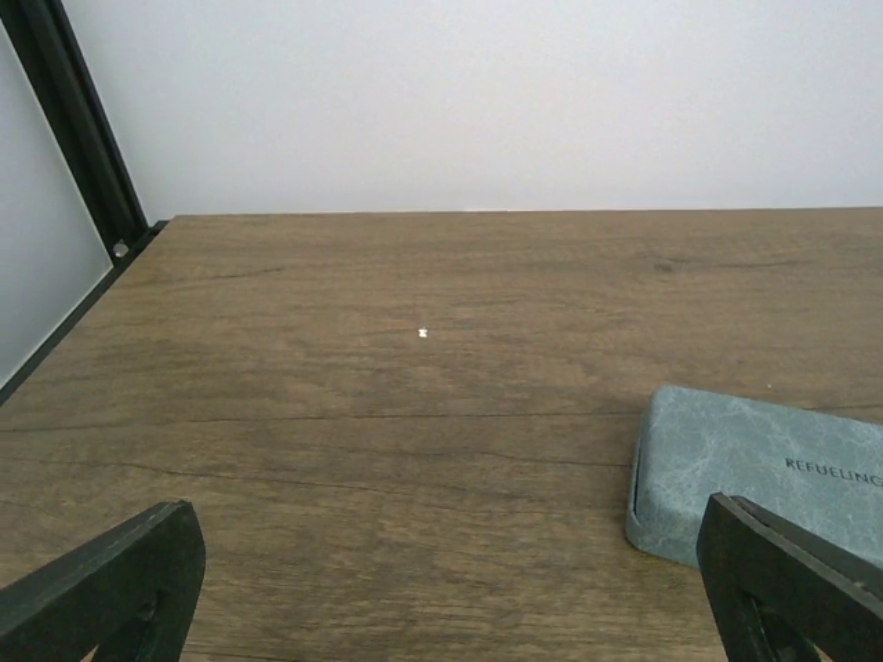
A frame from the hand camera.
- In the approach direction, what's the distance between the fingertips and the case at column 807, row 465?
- ~8.5 centimetres
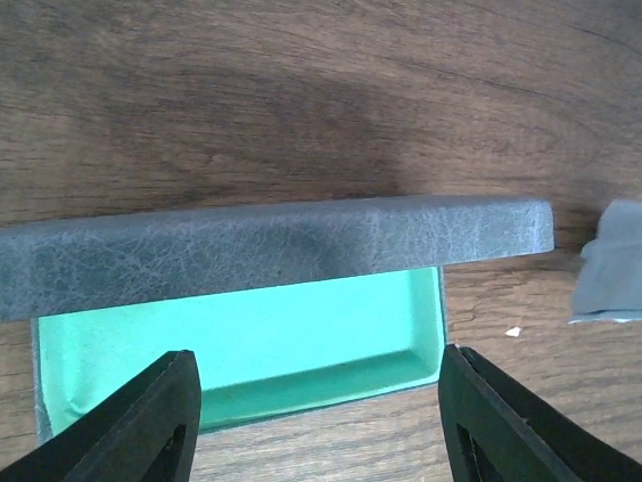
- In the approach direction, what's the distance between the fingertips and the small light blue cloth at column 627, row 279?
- ~9.6 centimetres
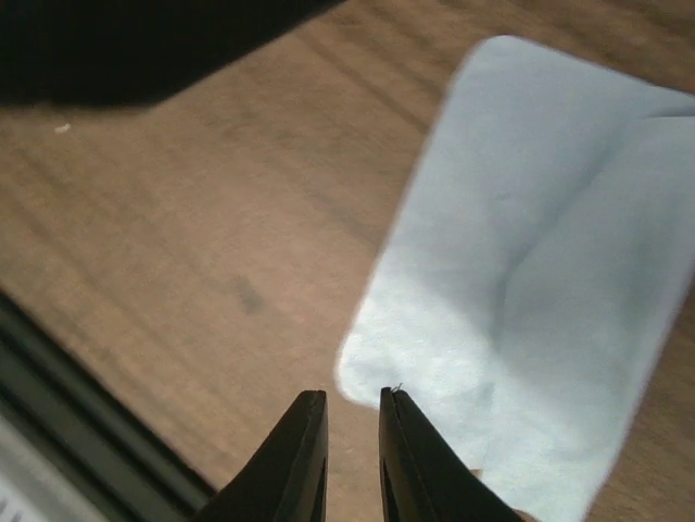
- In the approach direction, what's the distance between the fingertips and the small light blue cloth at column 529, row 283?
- ~5.0 centimetres
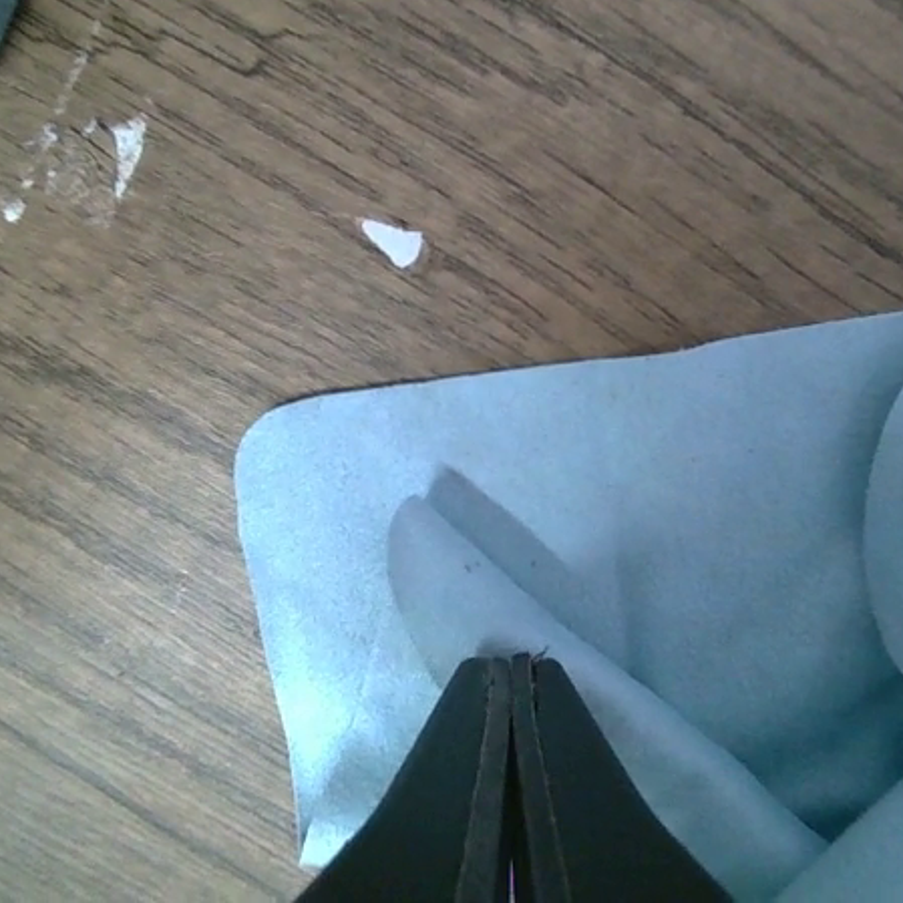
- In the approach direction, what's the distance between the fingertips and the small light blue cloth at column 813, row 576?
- ~1.2 centimetres
